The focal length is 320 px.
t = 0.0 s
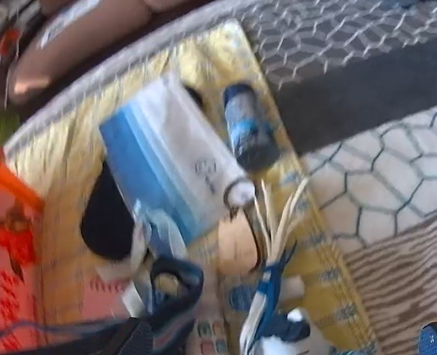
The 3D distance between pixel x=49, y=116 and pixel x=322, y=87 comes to 49.0 centimeters.
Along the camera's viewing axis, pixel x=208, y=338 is 18.7 centimeters out.
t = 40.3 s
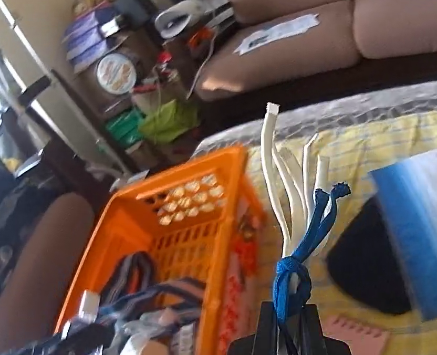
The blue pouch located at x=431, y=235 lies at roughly 24.8 centimeters from the camera.
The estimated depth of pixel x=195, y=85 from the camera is 122.1 centimeters.
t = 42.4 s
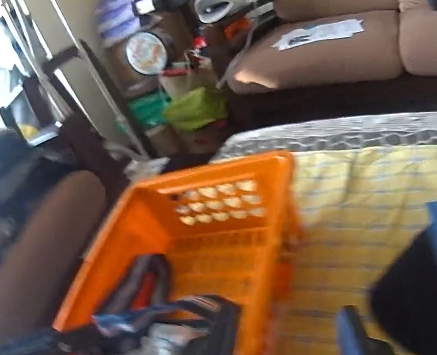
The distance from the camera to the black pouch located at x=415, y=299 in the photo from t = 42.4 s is 23.5 centimeters.
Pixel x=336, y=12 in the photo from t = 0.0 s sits 36.3 centimeters from the camera.
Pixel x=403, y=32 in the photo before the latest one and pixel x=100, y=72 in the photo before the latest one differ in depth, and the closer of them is pixel x=403, y=32 in the photo before the latest one.
